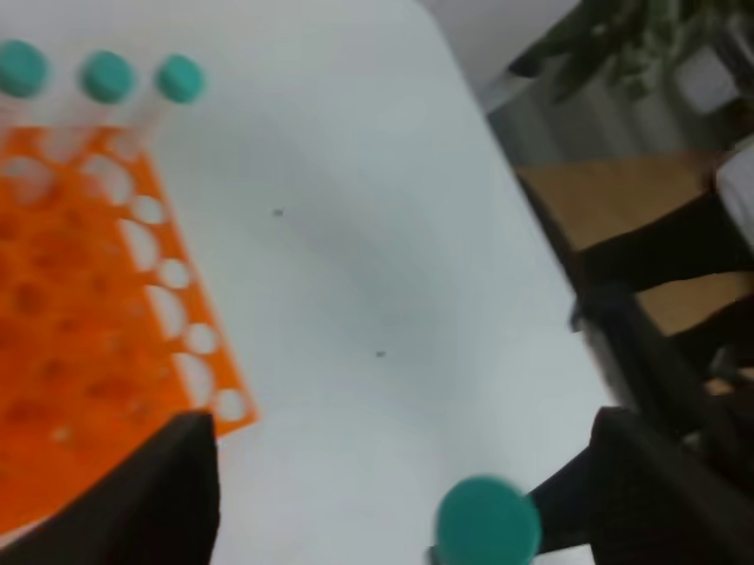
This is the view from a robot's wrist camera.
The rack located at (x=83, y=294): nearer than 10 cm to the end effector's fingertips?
no
